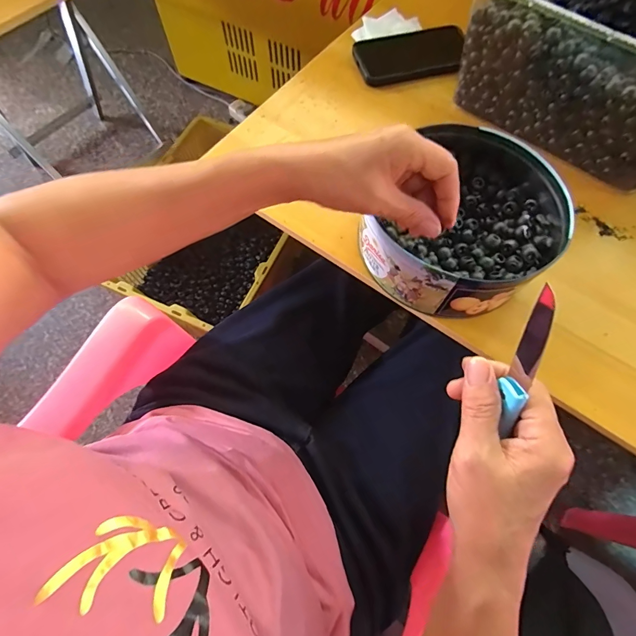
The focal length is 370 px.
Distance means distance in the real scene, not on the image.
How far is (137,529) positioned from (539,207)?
448 millimetres

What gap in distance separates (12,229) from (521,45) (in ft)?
1.65

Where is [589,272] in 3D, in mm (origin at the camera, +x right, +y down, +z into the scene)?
(299, -49, 408)

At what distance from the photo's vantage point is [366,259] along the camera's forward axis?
394 millimetres

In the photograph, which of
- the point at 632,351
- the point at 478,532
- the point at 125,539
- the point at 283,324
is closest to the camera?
the point at 125,539

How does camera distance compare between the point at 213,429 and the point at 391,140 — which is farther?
the point at 213,429

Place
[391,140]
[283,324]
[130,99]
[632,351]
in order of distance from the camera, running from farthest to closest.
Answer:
[130,99], [283,324], [632,351], [391,140]

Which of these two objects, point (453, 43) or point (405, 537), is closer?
point (405, 537)

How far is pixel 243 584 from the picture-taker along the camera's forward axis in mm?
243

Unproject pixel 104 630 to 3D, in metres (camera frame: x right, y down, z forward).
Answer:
(-0.098, 0.143, 0.170)

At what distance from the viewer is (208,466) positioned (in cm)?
31.7

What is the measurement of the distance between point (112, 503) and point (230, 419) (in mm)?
204

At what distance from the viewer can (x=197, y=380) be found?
459mm

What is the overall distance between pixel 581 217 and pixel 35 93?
161.1cm

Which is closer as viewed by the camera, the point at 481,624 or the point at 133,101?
the point at 481,624

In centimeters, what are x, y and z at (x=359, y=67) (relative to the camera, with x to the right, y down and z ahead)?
(5.7, -34.5, 51.4)

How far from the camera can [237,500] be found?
0.985 ft

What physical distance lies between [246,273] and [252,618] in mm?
696

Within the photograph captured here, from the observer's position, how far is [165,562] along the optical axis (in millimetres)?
201

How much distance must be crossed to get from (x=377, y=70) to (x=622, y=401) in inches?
19.11

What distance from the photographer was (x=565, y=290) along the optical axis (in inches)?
15.66

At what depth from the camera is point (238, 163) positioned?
0.879 feet

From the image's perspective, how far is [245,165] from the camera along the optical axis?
0.880 feet
